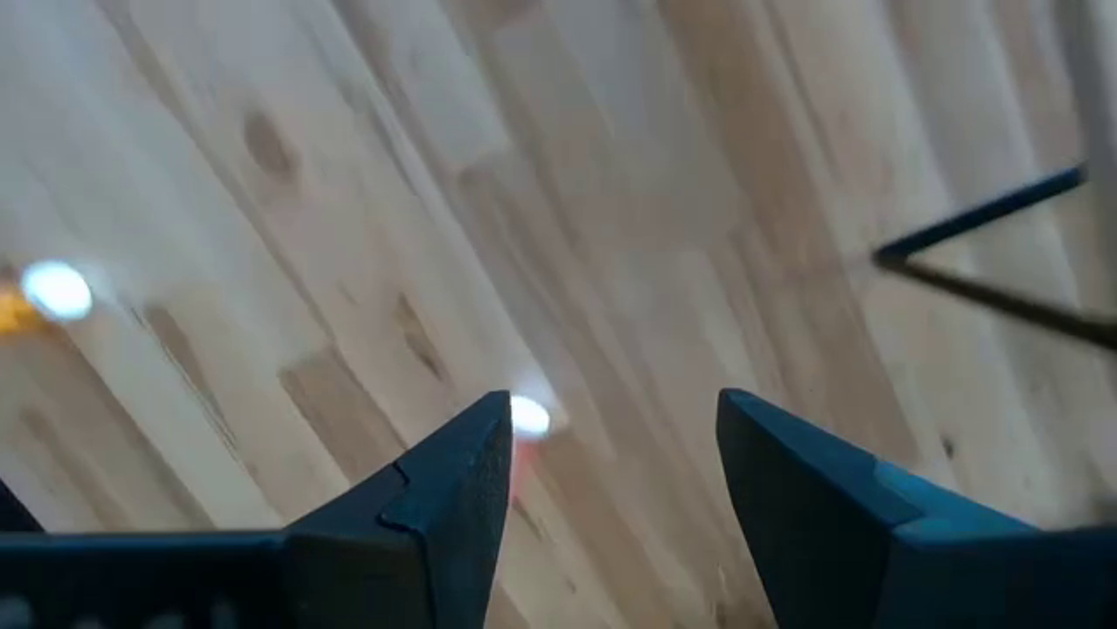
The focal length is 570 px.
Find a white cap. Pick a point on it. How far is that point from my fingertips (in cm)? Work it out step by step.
Where the fingertips would meet: pixel (623, 412), depth ≈ 10.9 cm
White cap: pixel (53, 282), depth ≈ 28.0 cm
Forward = object depth − fingertip depth = 28.0 − 10.9 = 17.1 cm
Right of the fingertips ≈ -26.9 cm
Down from the fingertips ≈ -3.5 cm
Straight-line distance = √(forward² + right² + down²) = √(17.1² + (-26.9)² + (-3.5)²) = 32.1 cm
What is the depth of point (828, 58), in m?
0.264
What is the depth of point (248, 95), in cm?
27.0
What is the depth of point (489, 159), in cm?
27.7
